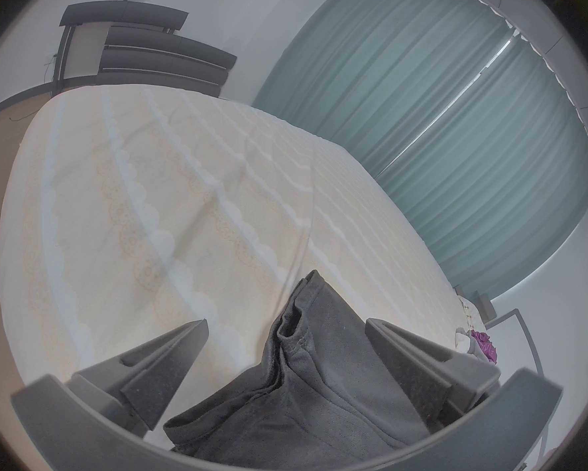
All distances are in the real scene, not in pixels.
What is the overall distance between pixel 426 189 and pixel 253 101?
204.2cm

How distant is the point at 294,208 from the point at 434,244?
1.627 m

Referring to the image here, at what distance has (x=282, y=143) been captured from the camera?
15.08 inches

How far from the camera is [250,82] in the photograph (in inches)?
57.56

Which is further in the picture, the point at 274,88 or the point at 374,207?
the point at 274,88

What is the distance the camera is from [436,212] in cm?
119.4

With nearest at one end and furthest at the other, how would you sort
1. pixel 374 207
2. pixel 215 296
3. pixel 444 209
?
pixel 215 296 < pixel 374 207 < pixel 444 209

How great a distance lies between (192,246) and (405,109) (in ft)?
5.610

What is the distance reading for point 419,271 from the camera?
499 millimetres

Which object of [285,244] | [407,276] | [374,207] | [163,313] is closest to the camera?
[163,313]

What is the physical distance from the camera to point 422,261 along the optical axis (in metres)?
0.630

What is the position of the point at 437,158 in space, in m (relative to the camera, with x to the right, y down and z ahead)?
(1.144, -0.618, 1.062)

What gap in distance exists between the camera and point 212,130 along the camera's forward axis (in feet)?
0.776

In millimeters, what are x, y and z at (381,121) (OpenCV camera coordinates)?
(739, -959, 1200)

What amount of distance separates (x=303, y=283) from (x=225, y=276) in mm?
74

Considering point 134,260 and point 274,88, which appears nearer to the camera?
point 134,260

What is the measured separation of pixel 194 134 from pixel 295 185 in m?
0.175

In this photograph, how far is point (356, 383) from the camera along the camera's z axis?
12.4 centimetres

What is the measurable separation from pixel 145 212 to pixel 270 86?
87.93 inches

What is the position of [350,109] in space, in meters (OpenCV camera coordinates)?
(0.512, -1.120, 1.289)

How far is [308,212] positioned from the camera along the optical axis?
24.8 cm

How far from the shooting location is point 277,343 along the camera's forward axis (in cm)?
11.5

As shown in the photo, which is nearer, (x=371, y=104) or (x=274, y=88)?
(x=371, y=104)
